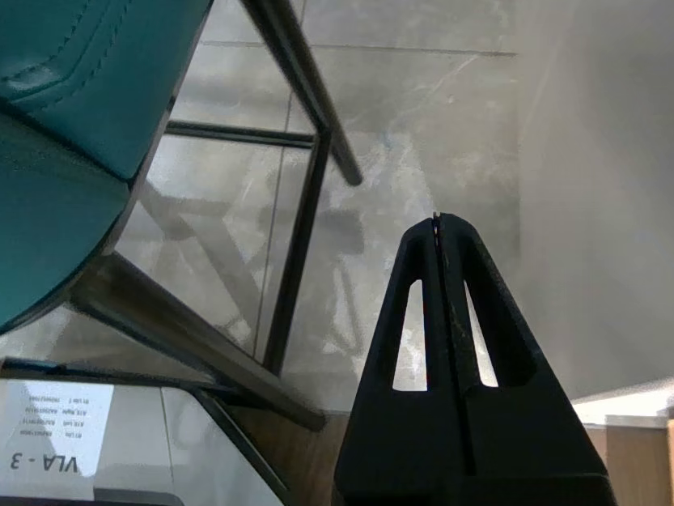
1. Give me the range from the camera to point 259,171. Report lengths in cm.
86.8 centimeters.
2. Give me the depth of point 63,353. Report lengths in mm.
800 millimeters.
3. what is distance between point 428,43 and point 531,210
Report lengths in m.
0.441 meters.
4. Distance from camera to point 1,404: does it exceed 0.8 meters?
No.
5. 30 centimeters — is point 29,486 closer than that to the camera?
No.
